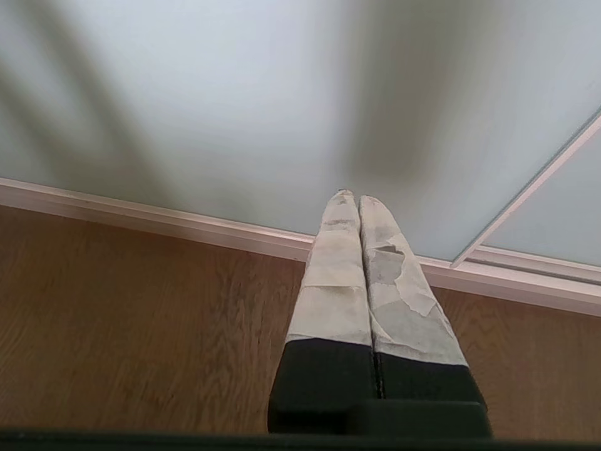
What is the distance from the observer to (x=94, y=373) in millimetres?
664

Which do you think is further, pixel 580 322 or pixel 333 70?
pixel 580 322

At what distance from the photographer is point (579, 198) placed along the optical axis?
50.0 centimetres

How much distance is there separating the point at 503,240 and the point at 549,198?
0.14 meters

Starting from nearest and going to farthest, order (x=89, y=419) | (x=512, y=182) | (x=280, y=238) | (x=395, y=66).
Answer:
(x=395, y=66)
(x=512, y=182)
(x=89, y=419)
(x=280, y=238)

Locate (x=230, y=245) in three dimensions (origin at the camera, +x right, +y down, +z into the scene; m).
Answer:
(-0.148, 0.043, 0.846)

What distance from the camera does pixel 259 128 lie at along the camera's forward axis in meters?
0.49

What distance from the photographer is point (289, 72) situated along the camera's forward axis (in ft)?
1.33

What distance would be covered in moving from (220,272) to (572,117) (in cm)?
64.3

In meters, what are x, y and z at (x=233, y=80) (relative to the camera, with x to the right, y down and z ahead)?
(-0.072, -0.156, 0.432)

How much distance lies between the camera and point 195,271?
819 millimetres

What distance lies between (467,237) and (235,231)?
0.43 m

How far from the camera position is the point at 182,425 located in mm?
621

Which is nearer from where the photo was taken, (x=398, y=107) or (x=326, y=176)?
(x=398, y=107)

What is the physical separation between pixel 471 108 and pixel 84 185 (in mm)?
668

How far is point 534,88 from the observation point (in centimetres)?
36.2

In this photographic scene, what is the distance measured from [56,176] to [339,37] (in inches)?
23.91

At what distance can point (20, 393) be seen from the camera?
65.0 centimetres

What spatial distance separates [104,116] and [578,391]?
925 millimetres

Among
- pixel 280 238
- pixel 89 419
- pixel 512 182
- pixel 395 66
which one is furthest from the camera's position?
pixel 280 238

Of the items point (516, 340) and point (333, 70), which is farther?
point (516, 340)

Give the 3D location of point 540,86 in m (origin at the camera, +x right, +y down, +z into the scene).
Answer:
(0.223, -0.129, 0.359)

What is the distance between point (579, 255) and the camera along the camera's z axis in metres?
0.64
